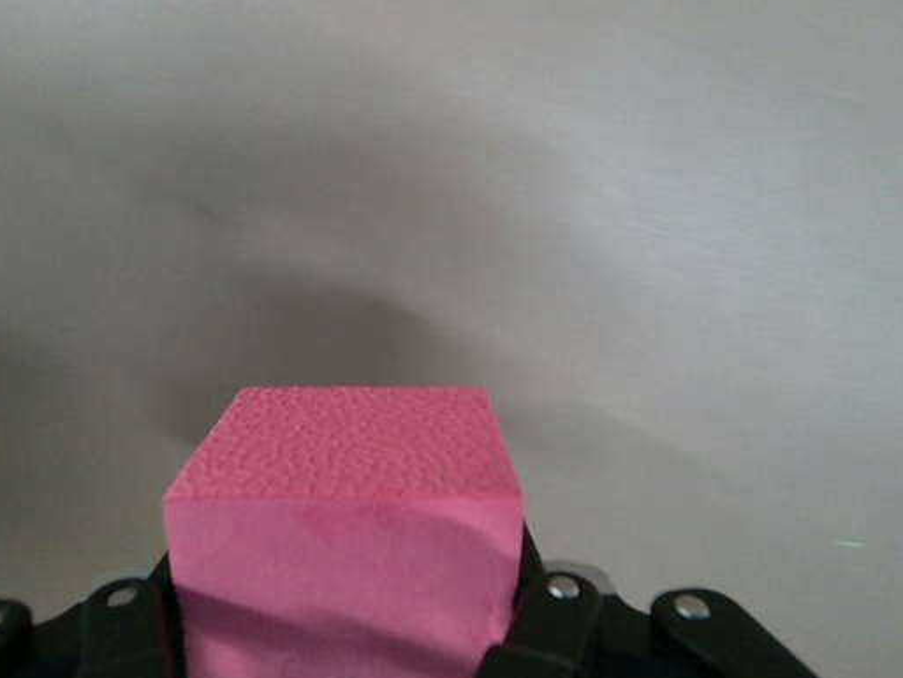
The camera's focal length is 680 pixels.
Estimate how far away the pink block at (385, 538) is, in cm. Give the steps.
Real size ≈ 5.9 cm
Edges: (168, 538), (520, 538)
Size in the image = 520 − 168 = 352 px
Depth = focal length × real size ÷ size in the image = 680 × 5.9 ÷ 352 = 11.4 cm
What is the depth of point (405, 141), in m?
0.23
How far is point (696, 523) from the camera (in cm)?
23.1
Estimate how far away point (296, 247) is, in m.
0.24
